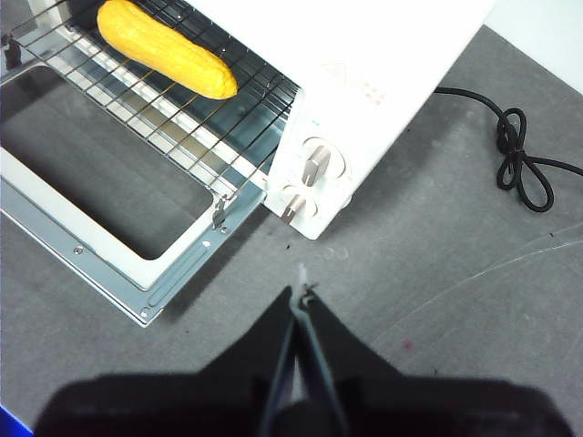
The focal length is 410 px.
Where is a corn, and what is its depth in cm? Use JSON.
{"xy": [165, 50], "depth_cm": 35.2}
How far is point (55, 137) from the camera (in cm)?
41.9
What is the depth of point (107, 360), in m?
0.35
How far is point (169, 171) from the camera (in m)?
0.43
